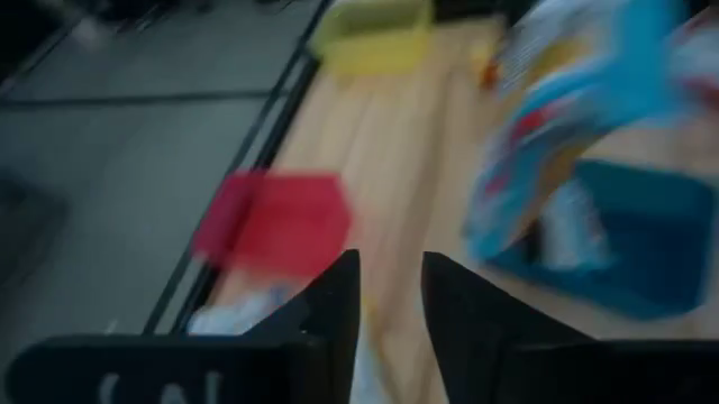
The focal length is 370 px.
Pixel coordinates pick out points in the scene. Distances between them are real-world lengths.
The straight-line distance between pixel (x=57, y=147) and pixel (x=311, y=319) is 328 centimeters.
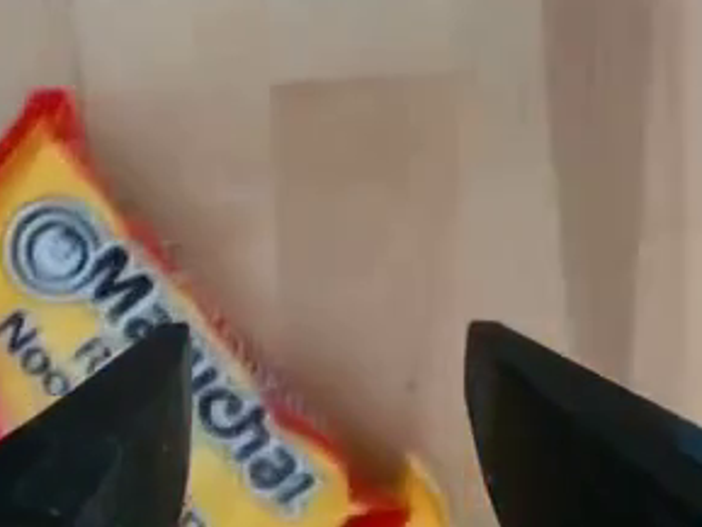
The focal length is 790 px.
The straight-line distance between pixel (x=110, y=295) and pixel (x=358, y=372) is 7 centimeters.
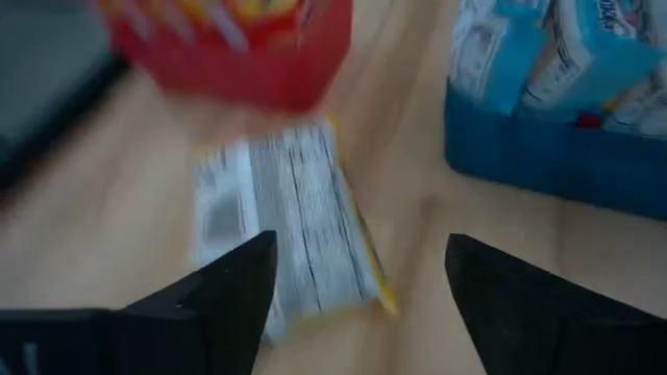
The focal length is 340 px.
The straight-line distance between pixel (x=325, y=242) and pixel (x=281, y=313) is 4 centimeters.
